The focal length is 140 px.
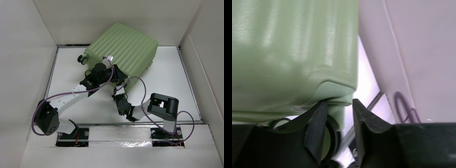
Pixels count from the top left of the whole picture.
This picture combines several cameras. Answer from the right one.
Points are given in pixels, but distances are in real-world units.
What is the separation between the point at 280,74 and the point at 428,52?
2.070ft

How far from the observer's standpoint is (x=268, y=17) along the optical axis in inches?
4.60

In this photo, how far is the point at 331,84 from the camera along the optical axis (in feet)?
0.45

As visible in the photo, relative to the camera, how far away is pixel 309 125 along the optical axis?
0.263ft

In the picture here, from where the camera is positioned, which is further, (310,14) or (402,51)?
(402,51)

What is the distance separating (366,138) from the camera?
6.3 centimetres

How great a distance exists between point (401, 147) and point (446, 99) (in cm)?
72.8

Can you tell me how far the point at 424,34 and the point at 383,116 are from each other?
0.41 m

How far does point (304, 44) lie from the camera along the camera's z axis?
0.13 m

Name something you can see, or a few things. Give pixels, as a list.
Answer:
- wheel [326,140]

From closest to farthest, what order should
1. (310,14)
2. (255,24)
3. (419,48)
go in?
(255,24), (310,14), (419,48)

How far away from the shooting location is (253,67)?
10.4 cm

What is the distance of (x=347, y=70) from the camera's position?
0.16 m

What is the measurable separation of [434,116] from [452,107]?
9.4 centimetres

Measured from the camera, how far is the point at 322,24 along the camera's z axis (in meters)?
0.15

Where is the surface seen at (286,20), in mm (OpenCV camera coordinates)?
(-55, -58, 127)

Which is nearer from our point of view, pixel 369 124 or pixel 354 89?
pixel 369 124

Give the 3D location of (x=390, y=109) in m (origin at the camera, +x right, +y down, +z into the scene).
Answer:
(0.252, 0.149, 0.753)
